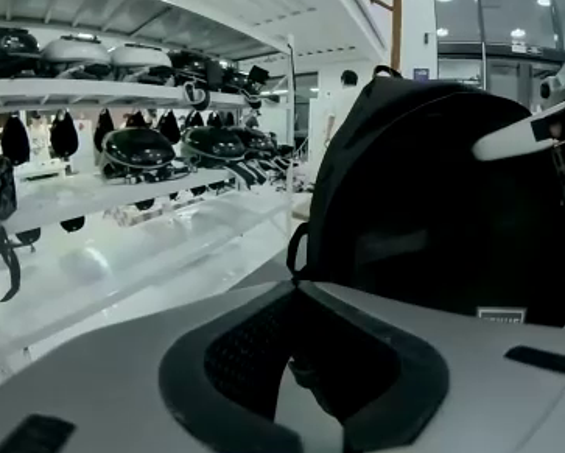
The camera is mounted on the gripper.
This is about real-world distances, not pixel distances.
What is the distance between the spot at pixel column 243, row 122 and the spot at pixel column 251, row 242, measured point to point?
~1.16 metres
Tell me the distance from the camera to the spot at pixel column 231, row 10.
~2.33 metres
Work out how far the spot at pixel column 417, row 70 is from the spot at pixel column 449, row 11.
~1.57 metres
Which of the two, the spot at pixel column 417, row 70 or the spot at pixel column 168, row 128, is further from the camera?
The spot at pixel column 417, row 70
